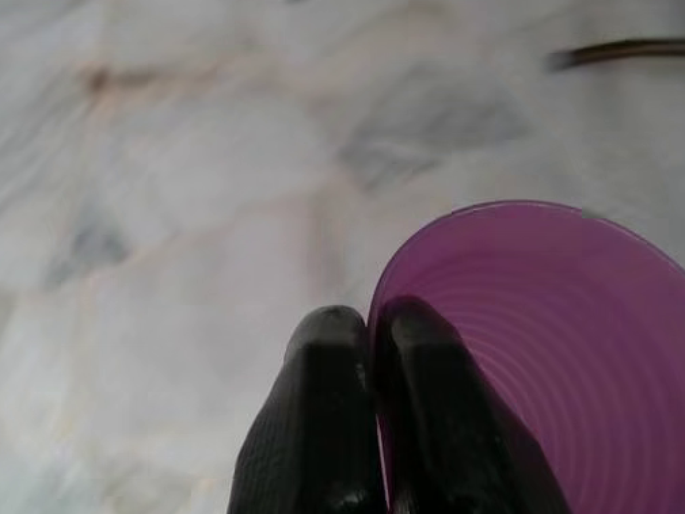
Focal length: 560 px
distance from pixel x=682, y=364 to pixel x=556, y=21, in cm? 85.2
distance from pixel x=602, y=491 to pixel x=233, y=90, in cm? 77.6
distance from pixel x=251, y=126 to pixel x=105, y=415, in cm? 43.1
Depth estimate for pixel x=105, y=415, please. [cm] 63.9
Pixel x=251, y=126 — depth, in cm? 79.0
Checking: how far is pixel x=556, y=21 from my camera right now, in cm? 84.7
